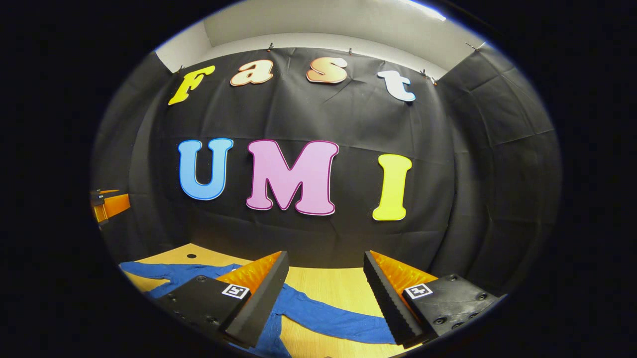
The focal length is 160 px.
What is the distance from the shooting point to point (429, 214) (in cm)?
63.8

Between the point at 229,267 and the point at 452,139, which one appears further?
the point at 452,139

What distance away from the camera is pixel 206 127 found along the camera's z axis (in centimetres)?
57.8

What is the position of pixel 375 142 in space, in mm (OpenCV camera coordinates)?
(234, -193, 625)

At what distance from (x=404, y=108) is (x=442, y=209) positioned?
61.6 centimetres

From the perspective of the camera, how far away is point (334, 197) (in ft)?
2.028

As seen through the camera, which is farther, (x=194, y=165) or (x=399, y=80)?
(x=399, y=80)

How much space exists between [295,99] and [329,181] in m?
0.434

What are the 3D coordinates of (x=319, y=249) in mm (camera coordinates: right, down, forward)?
(-3, 329, 637)

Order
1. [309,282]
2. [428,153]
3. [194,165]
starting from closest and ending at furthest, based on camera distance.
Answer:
[309,282] → [194,165] → [428,153]

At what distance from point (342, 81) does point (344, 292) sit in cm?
100.9

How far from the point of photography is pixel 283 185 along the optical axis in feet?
1.990

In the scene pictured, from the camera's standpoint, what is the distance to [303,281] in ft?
1.679

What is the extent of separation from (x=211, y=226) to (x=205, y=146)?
0.429m

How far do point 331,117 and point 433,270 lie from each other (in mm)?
1038

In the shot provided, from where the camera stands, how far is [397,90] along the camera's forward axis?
0.640 m

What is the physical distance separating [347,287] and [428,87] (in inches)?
49.89

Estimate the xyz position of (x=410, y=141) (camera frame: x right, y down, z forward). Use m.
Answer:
(0.423, -0.219, 0.636)

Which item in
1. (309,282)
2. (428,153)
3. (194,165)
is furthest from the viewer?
(428,153)

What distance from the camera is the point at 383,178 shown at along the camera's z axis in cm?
62.4

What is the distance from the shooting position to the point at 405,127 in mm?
634

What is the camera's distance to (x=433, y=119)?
0.644 m
